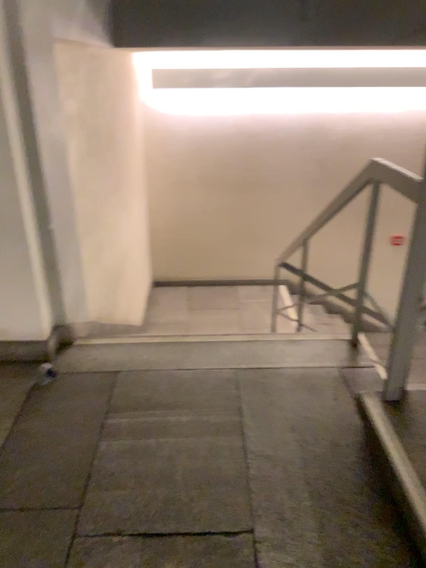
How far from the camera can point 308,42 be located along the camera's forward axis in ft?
13.2

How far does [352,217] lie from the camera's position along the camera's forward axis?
2.85 m

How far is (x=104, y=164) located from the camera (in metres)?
3.09

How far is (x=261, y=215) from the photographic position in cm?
353

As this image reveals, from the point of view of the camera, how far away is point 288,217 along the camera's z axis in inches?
137

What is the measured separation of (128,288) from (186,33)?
212 centimetres

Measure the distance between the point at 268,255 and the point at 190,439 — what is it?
79.1 inches

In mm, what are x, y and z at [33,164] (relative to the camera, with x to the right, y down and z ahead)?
(-789, -501, 2096)

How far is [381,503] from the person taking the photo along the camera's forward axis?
155cm

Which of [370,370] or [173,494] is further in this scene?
[370,370]

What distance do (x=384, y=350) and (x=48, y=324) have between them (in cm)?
170

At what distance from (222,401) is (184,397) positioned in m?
0.17

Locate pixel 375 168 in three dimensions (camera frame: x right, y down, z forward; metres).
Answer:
(0.75, -0.50, 2.19)

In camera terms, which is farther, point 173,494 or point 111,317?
point 111,317

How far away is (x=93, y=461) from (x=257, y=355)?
97cm

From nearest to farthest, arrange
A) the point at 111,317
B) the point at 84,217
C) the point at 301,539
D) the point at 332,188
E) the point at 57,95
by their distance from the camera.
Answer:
the point at 301,539, the point at 57,95, the point at 84,217, the point at 332,188, the point at 111,317

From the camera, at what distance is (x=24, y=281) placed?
228 centimetres

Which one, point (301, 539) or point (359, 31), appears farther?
point (359, 31)

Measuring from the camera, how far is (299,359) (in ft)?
7.70

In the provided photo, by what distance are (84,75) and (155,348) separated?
1.44m

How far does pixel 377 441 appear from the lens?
1.73 meters

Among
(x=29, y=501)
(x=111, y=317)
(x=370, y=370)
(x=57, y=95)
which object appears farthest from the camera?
(x=111, y=317)

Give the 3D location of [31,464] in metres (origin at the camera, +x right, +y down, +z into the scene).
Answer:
(-0.66, 0.68, 1.73)
